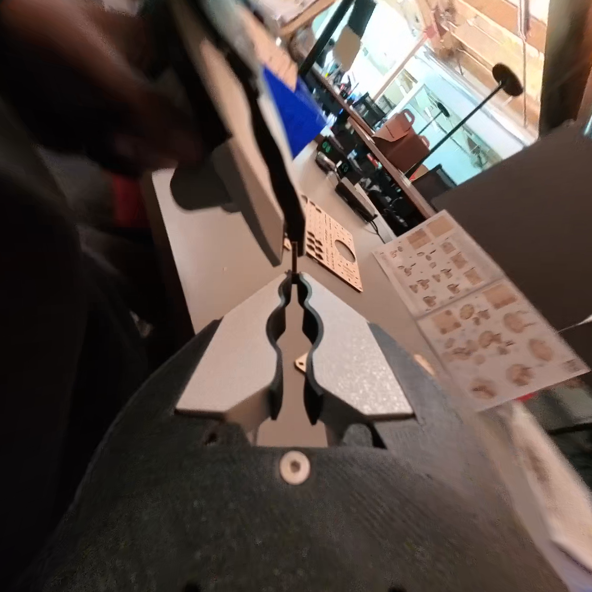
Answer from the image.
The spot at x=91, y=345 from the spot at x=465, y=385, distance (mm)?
About 530 mm.

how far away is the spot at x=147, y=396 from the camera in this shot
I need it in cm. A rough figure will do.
Depth: 7 cm.

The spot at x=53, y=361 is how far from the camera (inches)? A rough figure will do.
Estimated at 4 in.

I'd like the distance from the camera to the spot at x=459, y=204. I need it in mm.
I'd estimate 521 mm.

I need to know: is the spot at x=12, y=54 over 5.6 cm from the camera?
yes

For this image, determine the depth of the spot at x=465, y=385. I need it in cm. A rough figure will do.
Somewhere near 44 cm.

